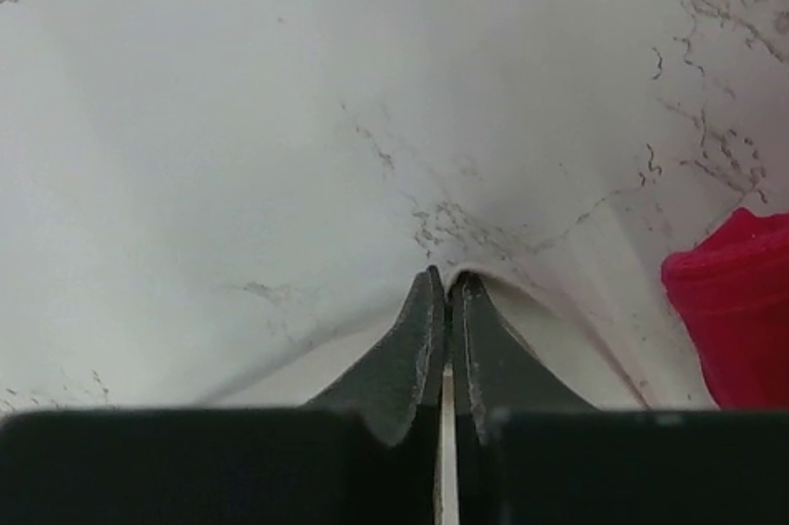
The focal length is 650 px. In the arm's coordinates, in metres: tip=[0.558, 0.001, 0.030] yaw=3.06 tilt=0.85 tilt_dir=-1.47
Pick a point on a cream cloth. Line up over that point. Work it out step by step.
Cream cloth: at (559, 338)
Spot straight below the gripper: (461, 281)
Offset right in the image ≈ 0.024 m
Offset up in the image ≈ -0.014 m
Image right, in the arm's axes = (cos(yaw), sin(yaw)) = (cos(3.06), sin(3.06)) = (-0.997, 0.082)
Image up, in the arm's axes = (-sin(yaw), cos(yaw)) = (-0.082, -0.997)
Move = offset right × image right + offset up × image up = 0.024 × (-0.997, 0.082) + (-0.014) × (-0.082, -0.997) = (-0.023, 0.016) m
Target = tip + move = (0.558, 0.001) + (-0.023, 0.016) = (0.535, 0.017) m
Length of the move = √((-0.023)² + 0.016²) = 0.028 m
Lined up already (within 0.02 m)? 0.028 ≥ 0.02, so no
